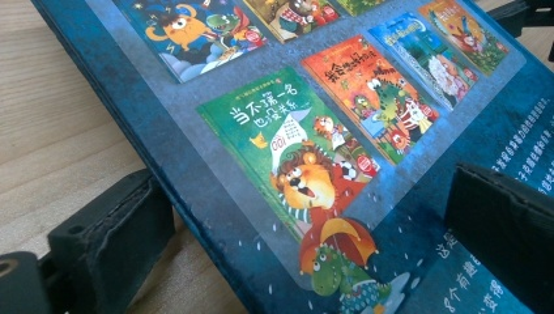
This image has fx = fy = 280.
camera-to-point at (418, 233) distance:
8 cm
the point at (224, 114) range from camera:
9 cm
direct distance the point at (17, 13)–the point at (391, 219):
18 cm
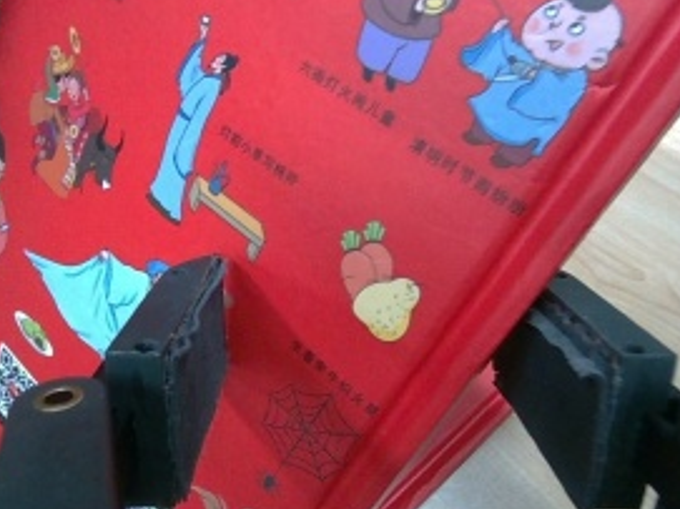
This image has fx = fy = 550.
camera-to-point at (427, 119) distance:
7 cm
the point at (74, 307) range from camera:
12 cm
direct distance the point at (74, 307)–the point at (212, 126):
5 cm
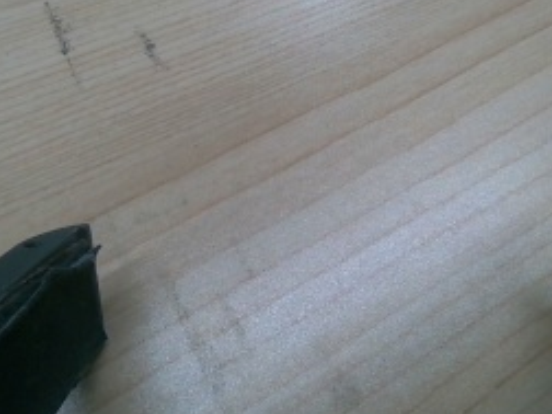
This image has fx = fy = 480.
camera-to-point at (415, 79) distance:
13 cm
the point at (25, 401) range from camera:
7 cm
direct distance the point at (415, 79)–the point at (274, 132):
4 cm
